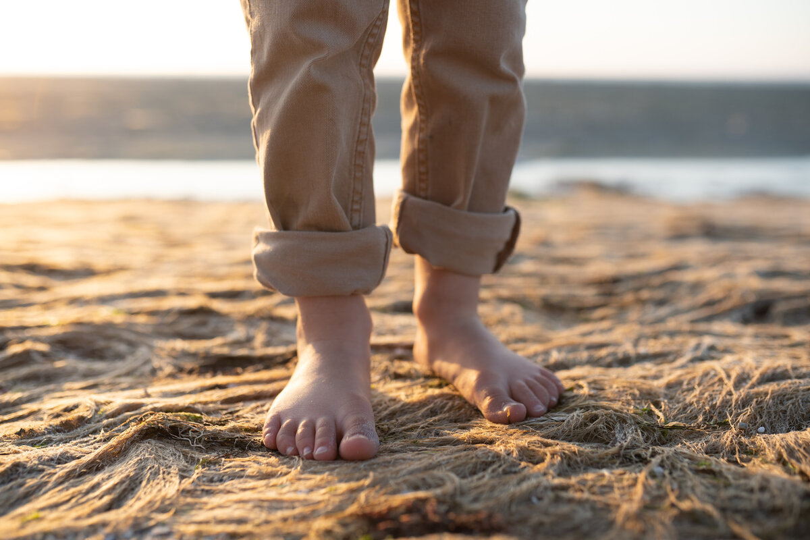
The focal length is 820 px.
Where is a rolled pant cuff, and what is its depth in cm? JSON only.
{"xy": [320, 260], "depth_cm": 52.6}
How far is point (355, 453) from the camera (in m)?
0.479
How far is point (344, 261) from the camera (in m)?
0.532
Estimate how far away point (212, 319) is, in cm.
75.5
